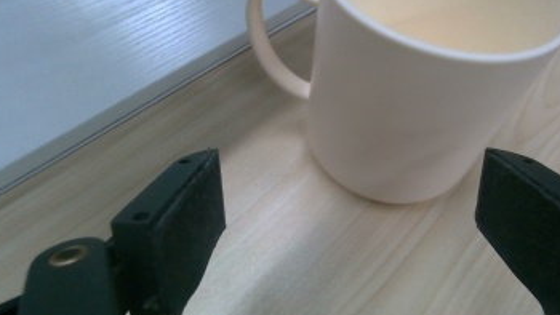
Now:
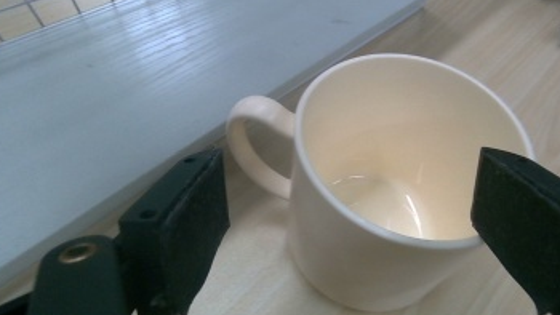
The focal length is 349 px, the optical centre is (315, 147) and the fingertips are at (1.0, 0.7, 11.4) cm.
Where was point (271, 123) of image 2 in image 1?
out of view
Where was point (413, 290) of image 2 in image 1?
[443, 173]
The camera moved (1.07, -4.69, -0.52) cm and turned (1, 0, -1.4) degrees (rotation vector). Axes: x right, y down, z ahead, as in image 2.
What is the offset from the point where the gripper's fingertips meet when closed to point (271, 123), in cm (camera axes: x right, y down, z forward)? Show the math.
Same point in image 1: out of view, so can't triangulate
Estimated depth ≈ 14.0 cm
Right of the camera = (x - centre x) * depth / focal length = (271 - 315) * 14.0 / 349 = -1.8 cm
Down from the camera = (y - centre y) * depth / focal length = (123 - 147) * 14.0 / 349 = -1.0 cm
From the fingertips = (right, down, depth) - fingertips = (-1.8, -1.0, 14.0) - (1.0, 0.7, 11.4) = (-2.8, -1.7, 2.6) cm
Would closing now pinch that exact spot? no
